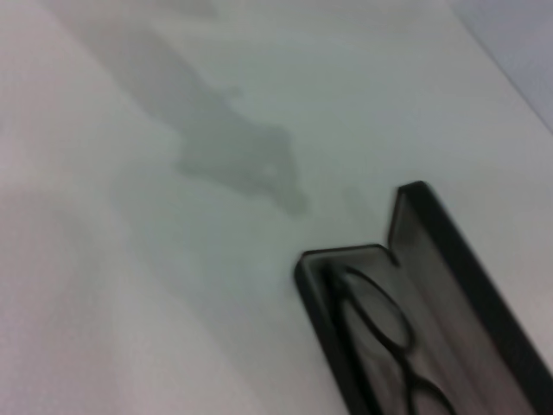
Q: Which is the more faraway one, the surface at 317,203 or the surface at 311,346?
A: the surface at 317,203
Q: Quick one: depth of the surface at 270,379? [cm]
A: 26.4 centimetres
Q: Distance from the surface at 169,122 to the surface at 317,203? [cm]
A: 11.7 centimetres
Q: Could you estimate how far the surface at 403,247 is from the camera? [cm]
A: 29.4 centimetres
Q: How far off is the surface at 250,220 from whoever took this picture? [cm]
A: 32.6 centimetres
